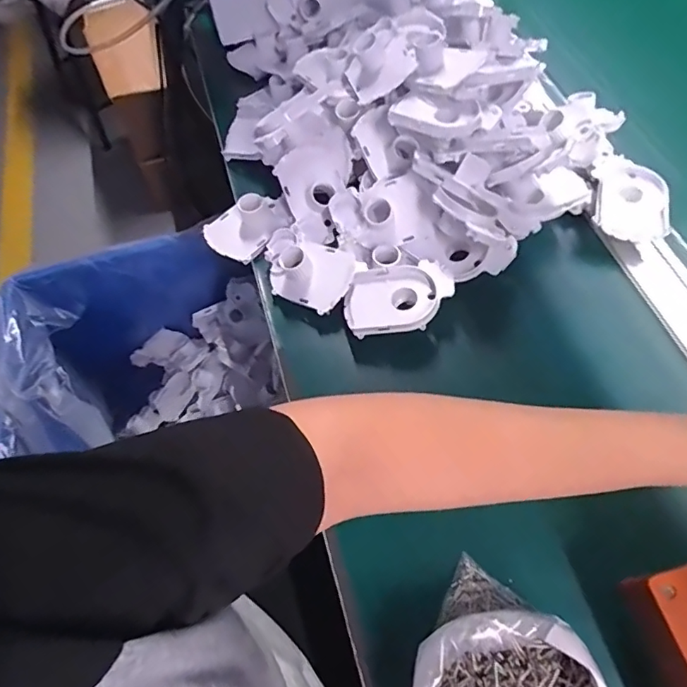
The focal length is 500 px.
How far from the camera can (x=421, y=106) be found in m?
0.49

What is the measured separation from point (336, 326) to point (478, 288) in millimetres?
138

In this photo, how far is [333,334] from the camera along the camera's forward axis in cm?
48.7

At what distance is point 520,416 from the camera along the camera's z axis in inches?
11.49

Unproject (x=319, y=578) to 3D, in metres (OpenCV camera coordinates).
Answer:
(-0.024, 0.241, 0.516)

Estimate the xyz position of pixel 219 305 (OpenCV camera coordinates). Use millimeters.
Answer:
(-205, -63, 830)

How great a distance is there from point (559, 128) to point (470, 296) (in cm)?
20.8

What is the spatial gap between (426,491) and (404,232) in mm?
274

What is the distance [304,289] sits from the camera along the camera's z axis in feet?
1.59

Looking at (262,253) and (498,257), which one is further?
(262,253)

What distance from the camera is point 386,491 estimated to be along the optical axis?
0.30 metres

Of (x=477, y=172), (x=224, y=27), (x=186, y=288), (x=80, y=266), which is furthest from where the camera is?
(x=186, y=288)

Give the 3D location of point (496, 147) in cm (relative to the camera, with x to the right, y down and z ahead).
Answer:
(14.0, -17.8, 45.8)

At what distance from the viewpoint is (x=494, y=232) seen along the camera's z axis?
0.45 meters

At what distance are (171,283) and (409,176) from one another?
1.497 feet

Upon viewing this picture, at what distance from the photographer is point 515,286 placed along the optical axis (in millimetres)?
471

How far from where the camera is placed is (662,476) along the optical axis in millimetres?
278

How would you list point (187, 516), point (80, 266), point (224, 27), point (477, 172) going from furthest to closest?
point (80, 266) > point (224, 27) > point (477, 172) > point (187, 516)

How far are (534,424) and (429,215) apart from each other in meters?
0.27

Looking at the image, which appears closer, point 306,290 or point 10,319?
point 306,290

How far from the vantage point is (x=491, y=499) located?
30.2cm

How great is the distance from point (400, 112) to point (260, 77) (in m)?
0.26
